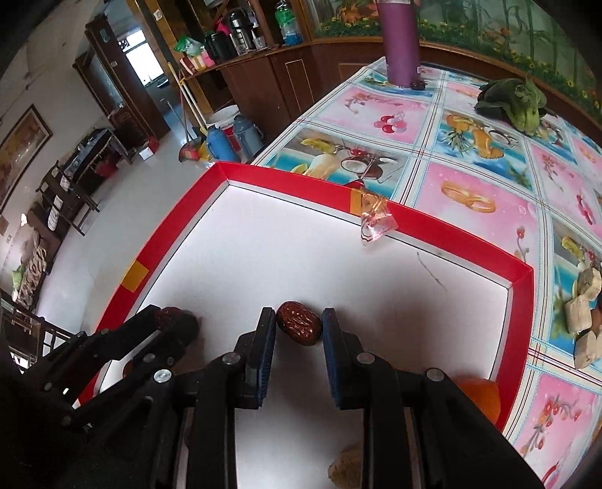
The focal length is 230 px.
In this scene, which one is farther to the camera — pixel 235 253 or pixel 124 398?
pixel 235 253

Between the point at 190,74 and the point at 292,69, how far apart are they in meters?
0.870

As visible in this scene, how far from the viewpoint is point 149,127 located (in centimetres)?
245.6

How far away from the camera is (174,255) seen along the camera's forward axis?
0.181 m

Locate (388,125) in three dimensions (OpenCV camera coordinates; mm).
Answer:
(107, -154, 230)

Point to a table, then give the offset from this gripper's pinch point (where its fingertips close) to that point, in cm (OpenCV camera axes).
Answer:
(470, 158), offset (17.8, -13.6, 4.7)

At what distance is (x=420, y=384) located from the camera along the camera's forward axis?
64 mm

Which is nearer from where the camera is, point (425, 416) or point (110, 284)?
point (425, 416)

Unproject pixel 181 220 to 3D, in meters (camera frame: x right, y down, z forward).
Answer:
(-0.101, -0.029, 0.180)

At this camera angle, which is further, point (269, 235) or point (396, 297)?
point (269, 235)

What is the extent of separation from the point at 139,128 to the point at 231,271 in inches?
150.32

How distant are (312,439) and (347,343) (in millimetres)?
65

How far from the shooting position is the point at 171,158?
208.6 cm

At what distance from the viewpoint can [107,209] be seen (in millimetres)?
2053

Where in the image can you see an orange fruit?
[480, 395]

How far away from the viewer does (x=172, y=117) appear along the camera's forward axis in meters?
2.852

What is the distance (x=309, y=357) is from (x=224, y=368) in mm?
62

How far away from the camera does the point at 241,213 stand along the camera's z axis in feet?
0.614

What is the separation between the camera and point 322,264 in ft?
0.491
